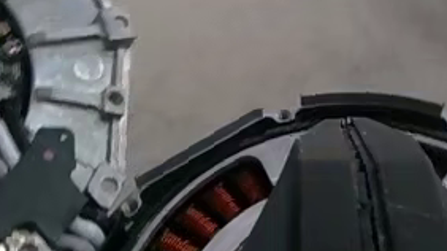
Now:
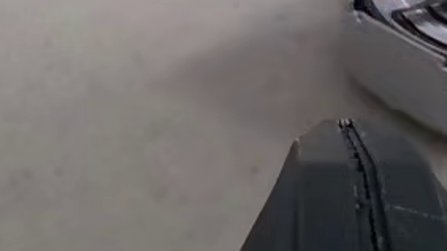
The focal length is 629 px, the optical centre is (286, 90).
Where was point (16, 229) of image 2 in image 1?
out of view
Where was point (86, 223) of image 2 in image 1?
out of view
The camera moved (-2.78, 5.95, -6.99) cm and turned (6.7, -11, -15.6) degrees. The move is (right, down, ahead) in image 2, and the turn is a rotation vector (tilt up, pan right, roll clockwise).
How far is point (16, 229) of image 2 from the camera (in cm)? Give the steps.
Match in image 1: out of view, so can't triangulate
Estimated depth ≈ 13.8 cm
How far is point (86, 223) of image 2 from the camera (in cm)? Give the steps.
Match in image 1: out of view, so can't triangulate
Estimated depth ≈ 13.9 cm
